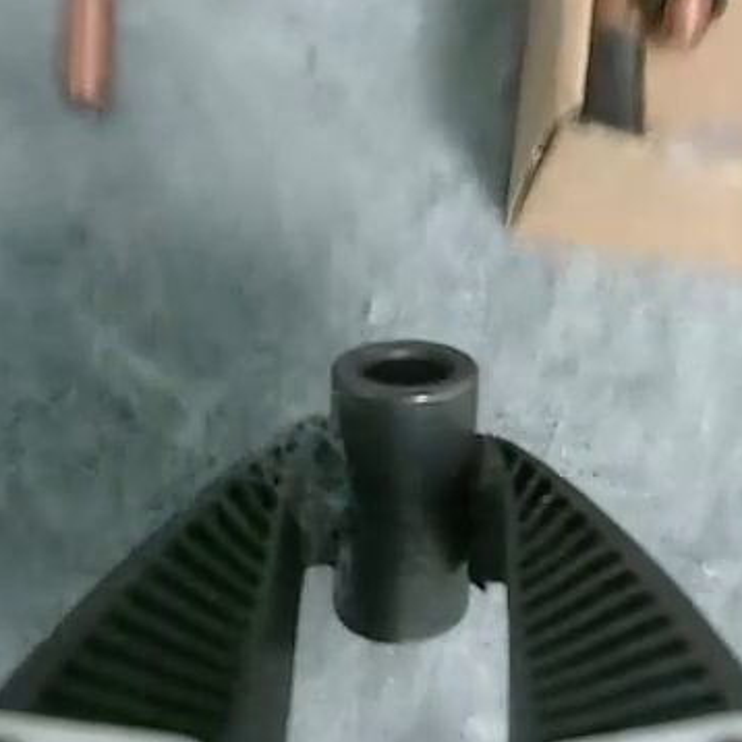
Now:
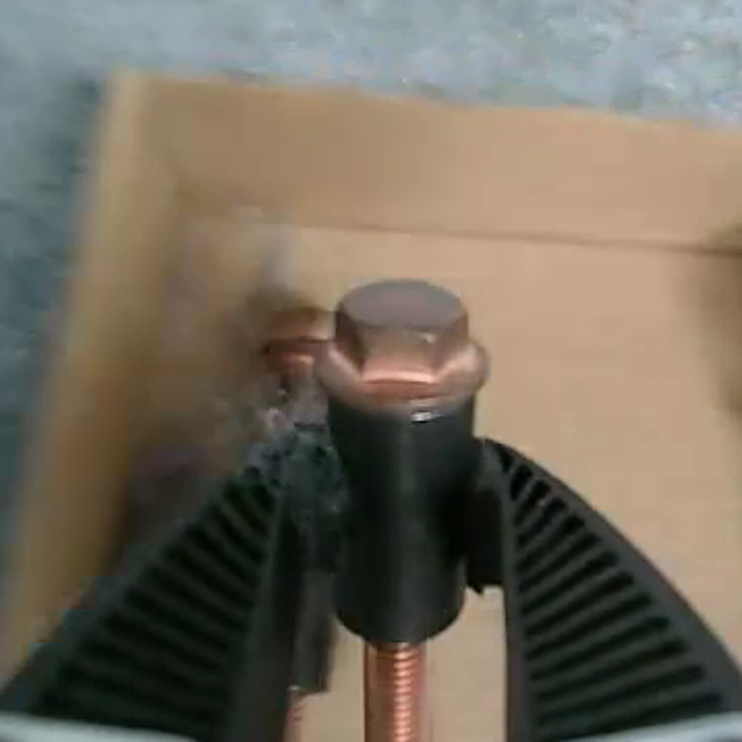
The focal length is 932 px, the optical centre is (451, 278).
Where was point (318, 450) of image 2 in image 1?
on the gripper
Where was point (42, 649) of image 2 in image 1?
on the gripper
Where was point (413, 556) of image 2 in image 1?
moved
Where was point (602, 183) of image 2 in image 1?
out of view
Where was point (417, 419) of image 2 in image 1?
moved
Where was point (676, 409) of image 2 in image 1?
out of view
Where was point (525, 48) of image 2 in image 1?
out of view
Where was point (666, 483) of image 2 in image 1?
out of view
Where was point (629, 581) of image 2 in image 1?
on the gripper
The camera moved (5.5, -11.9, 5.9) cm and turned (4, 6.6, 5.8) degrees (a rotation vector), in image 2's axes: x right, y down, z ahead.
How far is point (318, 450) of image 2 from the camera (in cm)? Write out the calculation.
Same point in image 1: it moves with the camera, so can't triangulate
Depth by eye ≈ 11.6 cm
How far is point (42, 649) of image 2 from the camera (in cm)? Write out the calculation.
Same point in image 1: it moves with the camera, so can't triangulate
Depth by eye ≈ 8.3 cm
